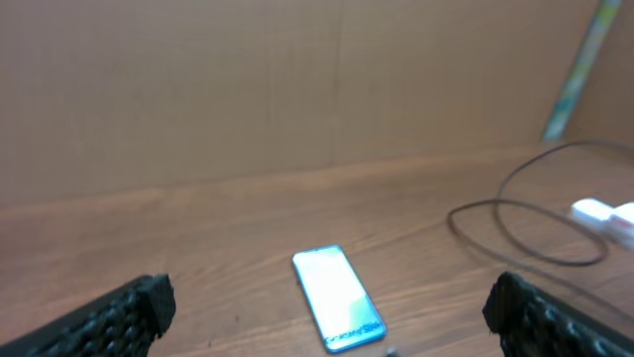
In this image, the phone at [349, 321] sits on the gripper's right.
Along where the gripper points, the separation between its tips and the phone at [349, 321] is 19 centimeters.
